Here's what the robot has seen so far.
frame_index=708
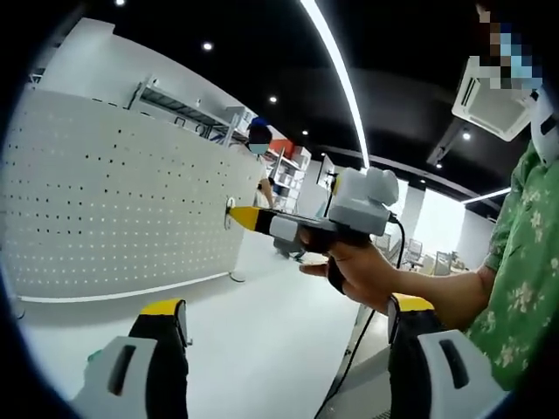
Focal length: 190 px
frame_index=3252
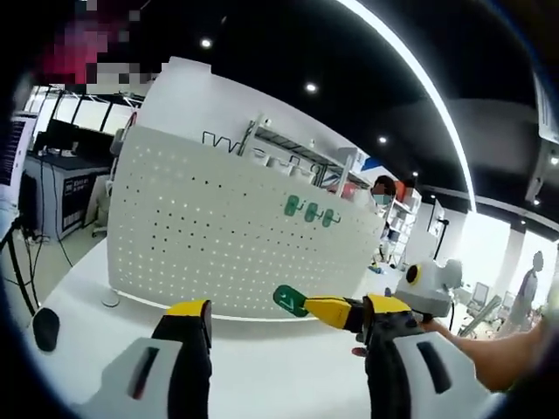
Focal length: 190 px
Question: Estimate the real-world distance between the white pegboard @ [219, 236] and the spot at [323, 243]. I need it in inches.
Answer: roughly 9.7 inches

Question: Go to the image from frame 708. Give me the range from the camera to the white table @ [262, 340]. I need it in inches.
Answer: roughly 12.9 inches

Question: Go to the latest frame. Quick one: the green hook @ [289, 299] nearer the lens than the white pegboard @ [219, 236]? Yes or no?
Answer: yes

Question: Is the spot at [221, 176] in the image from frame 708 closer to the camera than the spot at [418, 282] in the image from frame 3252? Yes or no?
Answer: no

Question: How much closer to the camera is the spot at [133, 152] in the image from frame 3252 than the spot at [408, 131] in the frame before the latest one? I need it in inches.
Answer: 97.3 inches

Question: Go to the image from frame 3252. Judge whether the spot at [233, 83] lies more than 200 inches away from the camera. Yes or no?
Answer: no

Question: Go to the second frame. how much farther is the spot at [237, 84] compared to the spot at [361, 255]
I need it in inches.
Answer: roughly 68.3 inches

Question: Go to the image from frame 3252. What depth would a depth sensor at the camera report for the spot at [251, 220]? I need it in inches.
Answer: roughly 14.3 inches

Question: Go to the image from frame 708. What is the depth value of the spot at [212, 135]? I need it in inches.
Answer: roughly 113.6 inches

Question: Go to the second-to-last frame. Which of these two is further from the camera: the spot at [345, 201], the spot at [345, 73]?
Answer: the spot at [345, 73]

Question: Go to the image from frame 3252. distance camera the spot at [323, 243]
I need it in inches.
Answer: roughly 17.6 inches

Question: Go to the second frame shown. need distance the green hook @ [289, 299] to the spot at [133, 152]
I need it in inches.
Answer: roughly 13.9 inches

